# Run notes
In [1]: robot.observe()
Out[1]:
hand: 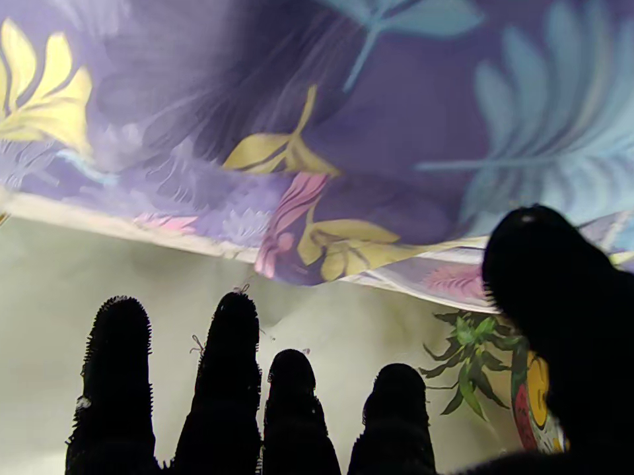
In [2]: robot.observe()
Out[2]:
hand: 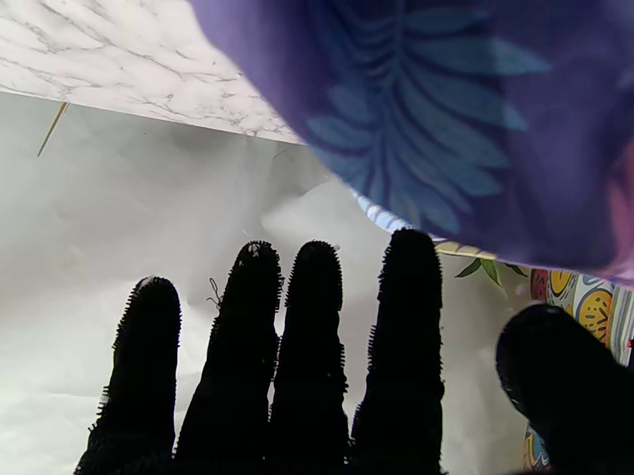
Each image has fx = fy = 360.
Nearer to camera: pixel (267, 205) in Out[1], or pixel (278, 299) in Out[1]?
pixel (267, 205) in Out[1]
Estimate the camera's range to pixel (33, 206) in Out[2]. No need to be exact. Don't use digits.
forty-eight centimetres
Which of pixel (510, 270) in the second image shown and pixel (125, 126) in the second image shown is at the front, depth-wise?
pixel (125, 126) in the second image shown
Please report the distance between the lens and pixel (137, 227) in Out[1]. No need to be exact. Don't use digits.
thirty-three centimetres
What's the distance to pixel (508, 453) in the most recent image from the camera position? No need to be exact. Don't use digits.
ninety-three centimetres
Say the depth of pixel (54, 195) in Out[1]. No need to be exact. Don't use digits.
twenty-three centimetres
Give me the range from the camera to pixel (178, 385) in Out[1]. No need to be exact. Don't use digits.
forty-nine centimetres
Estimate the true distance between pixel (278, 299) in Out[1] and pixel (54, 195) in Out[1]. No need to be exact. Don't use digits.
forty-eight centimetres
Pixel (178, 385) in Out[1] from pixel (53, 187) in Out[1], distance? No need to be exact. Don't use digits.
thirty-six centimetres
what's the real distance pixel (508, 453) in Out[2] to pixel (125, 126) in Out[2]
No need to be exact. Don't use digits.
one hundred twelve centimetres
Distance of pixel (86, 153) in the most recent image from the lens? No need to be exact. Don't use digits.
fifty-one centimetres
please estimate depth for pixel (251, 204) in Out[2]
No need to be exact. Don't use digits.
sixty-nine centimetres
